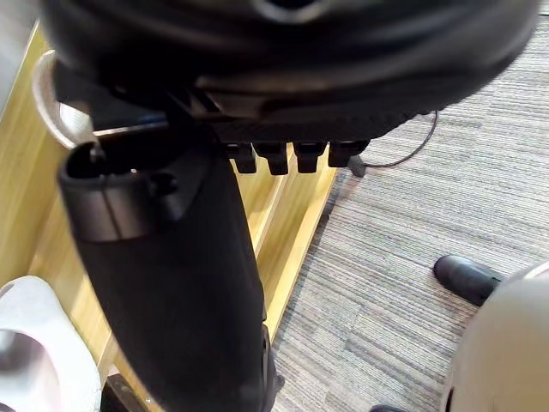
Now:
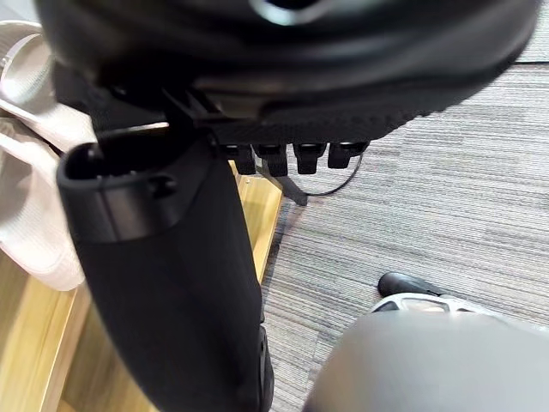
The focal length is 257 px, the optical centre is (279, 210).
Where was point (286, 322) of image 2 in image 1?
[328, 291]
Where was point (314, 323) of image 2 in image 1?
[357, 296]
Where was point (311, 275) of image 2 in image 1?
[360, 249]
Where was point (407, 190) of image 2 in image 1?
[485, 168]
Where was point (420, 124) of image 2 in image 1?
[510, 93]
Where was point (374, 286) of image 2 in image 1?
[429, 267]
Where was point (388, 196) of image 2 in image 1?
[459, 173]
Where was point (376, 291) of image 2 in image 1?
[430, 273]
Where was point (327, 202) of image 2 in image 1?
[387, 174]
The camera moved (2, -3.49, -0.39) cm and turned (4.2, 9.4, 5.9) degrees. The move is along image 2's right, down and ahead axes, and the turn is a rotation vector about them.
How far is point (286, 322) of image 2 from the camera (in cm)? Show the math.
In image 1: (328, 291)
Lens distortion: small
Corrected for the turn = (328, 291) rotated by (-4.2, -9.4, -5.9) degrees = (295, 307)
Disparity in y = 307 − 322 = -15 px
Pixels from centre = 307 − 210 = 97 px
Depth = (focal length × move down − pixels from centre × move ahead) / disparity = (257 × (-3.49) − 97 × (-0.39)) / (-15) = (-896.93 − (-37.83)) / (-15) = -859.1 / (-15) = 57.3 cm
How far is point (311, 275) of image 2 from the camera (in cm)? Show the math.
In image 1: (360, 249)
Lens distortion: small
Corrected for the turn = (360, 249) rotated by (-4.2, -9.4, -5.9) degrees = (321, 260)
Disparity in y = 260 − 275 = -15 px
Pixels from centre = 260 − 210 = 50 px
Depth = (focal length × move down − pixels from centre × move ahead) / disparity = (257 × (-3.49) − 50 × (-0.39)) / (-15) = (-896.93 − (-19.5)) / (-15) = -877.43 / (-15) = 58.5 cm
